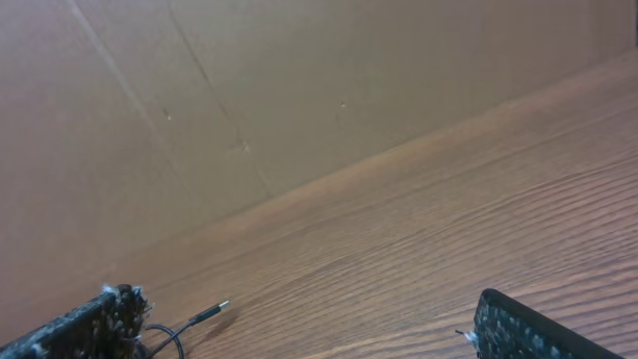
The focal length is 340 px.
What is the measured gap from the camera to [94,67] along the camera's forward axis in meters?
0.562

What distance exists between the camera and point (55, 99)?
58.3 centimetres

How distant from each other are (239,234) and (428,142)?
363 millimetres

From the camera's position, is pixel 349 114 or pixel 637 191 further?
pixel 349 114

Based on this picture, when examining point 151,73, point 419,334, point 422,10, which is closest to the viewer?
point 419,334

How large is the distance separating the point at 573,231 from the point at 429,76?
35.1 centimetres

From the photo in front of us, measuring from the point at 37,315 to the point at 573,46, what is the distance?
3.612 feet

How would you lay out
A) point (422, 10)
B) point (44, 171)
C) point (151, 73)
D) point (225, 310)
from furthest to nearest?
point (44, 171), point (151, 73), point (422, 10), point (225, 310)

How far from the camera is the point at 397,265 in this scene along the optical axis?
36.1cm

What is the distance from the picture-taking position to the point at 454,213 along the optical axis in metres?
0.395

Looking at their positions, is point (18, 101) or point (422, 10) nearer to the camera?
point (422, 10)

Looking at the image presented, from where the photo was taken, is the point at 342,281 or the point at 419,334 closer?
the point at 419,334

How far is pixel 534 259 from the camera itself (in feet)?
0.971

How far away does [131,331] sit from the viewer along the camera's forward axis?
3.39 inches

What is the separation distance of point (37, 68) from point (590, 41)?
0.921 metres

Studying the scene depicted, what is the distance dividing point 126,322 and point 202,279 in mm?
460

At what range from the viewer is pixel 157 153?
625mm

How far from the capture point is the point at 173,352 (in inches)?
15.43

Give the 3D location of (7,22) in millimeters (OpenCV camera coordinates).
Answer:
(-502, -254, 533)

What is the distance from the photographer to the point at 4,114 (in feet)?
1.944

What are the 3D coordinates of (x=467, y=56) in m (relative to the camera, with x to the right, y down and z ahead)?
(0.246, -0.203, 0.561)

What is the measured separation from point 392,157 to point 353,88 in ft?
0.450

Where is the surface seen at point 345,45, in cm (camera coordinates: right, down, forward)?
(4.2, -21.9, 55.2)
